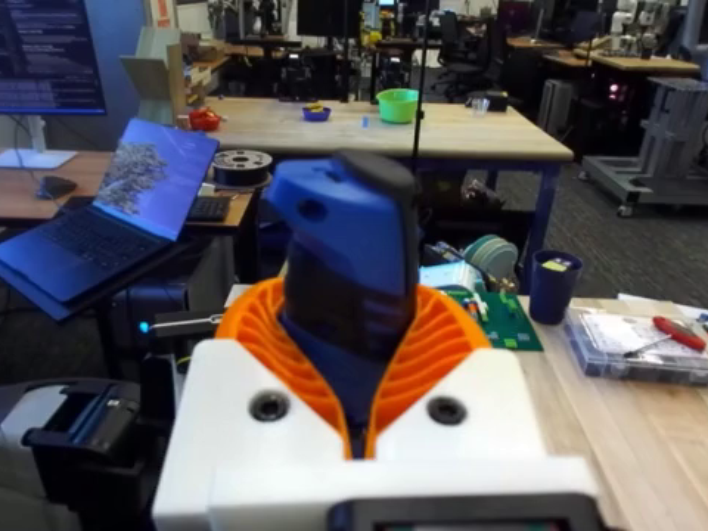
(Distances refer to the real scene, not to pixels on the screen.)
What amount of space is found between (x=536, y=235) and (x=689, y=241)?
5.218ft

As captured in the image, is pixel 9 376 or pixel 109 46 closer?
pixel 9 376

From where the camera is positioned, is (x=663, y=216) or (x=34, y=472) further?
(x=663, y=216)

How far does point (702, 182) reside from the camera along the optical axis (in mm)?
3872

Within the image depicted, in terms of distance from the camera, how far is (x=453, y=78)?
570.2 centimetres

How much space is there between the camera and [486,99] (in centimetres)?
293.6

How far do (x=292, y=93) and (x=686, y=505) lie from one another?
288.7 centimetres

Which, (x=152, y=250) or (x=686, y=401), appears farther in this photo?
(x=152, y=250)

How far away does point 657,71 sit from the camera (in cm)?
401.5

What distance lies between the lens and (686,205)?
3753 millimetres

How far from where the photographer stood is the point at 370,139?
233.2 cm

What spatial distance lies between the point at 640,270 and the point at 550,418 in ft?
8.46

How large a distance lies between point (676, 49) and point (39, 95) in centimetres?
460.2

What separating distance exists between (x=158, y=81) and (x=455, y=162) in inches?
51.35

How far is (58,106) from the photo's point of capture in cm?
171.0

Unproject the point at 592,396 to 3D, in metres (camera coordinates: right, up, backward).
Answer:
(0.310, -0.170, -0.713)

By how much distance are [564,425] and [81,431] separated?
53.8 centimetres

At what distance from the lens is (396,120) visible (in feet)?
8.51

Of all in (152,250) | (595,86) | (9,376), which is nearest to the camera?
(152,250)

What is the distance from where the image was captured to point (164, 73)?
2.25m

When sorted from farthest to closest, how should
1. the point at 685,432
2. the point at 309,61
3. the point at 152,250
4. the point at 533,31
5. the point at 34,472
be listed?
the point at 533,31
the point at 309,61
the point at 152,250
the point at 685,432
the point at 34,472

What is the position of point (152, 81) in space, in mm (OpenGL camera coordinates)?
(-860, 786, -2273)

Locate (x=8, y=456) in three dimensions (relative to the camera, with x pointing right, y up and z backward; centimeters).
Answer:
(-24.1, -13.3, -37.1)
